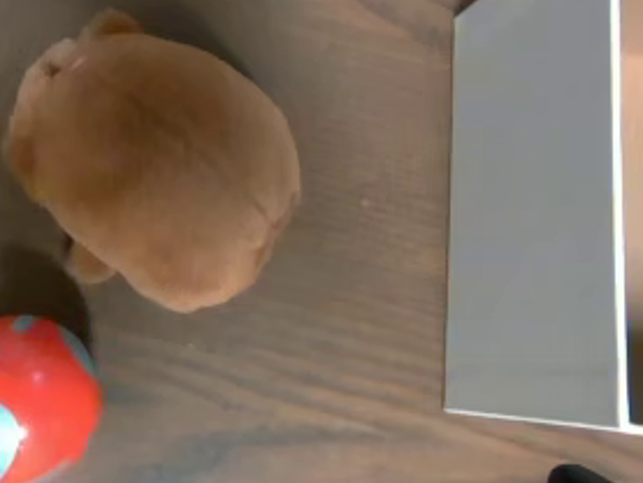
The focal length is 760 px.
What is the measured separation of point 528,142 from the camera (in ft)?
1.035

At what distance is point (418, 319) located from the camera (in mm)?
349

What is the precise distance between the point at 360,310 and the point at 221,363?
2.63 inches

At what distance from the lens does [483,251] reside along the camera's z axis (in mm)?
331

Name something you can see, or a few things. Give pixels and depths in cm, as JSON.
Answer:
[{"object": "orange ball", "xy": [15, 398], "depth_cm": 22.5}]

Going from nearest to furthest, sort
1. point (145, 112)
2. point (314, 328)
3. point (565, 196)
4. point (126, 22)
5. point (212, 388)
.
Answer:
point (145, 112)
point (126, 22)
point (565, 196)
point (212, 388)
point (314, 328)

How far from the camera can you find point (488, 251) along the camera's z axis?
1.074 ft

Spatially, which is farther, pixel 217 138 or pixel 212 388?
pixel 212 388

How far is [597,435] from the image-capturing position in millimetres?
372

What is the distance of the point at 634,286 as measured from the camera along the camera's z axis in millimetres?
389

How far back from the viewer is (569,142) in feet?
0.953

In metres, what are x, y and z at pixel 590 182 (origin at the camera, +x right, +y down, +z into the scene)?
(0.089, -0.020, 0.278)

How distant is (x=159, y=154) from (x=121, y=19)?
2.32 inches

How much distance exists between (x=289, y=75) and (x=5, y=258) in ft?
0.491

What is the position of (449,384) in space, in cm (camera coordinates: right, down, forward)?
(5.3, 6.2, 34.5)

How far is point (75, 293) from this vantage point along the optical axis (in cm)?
29.3

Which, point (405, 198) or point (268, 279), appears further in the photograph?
point (405, 198)

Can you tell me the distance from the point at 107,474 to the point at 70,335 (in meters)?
0.067
